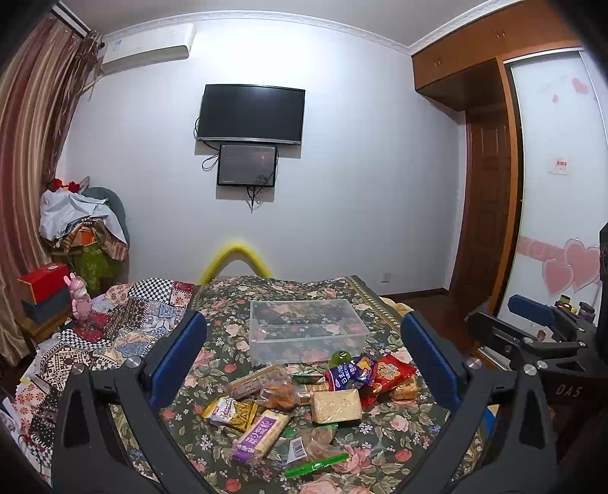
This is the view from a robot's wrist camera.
Prompt: From where this photo was taken, how far away is the spot at pixel [489, 353] in m? Just the number.
Response: 1.00

Prompt: Note to self: check how much farther the spot at pixel [362, 267] is from the camera than the spot at pixel [119, 347]. (Unit: m) Just the number.
Response: 1.38

Prompt: distance camera the spot at pixel [322, 236]
(Unit: m) Just the number.
Response: 1.78

